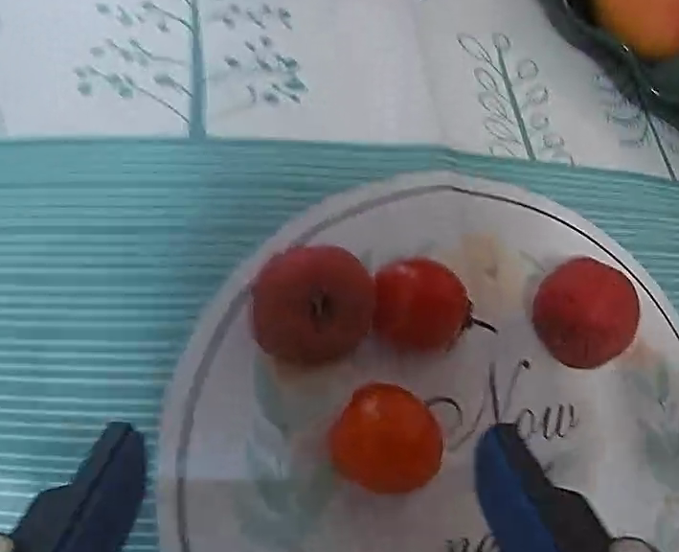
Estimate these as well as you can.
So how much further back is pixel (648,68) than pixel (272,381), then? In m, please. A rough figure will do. 0.08 m
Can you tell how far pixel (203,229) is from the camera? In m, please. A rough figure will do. 0.18 m
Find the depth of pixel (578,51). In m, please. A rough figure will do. 0.25 m
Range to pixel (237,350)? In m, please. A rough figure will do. 0.16 m
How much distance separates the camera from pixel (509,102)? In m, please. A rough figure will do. 0.23 m
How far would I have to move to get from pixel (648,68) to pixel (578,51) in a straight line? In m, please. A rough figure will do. 0.04 m
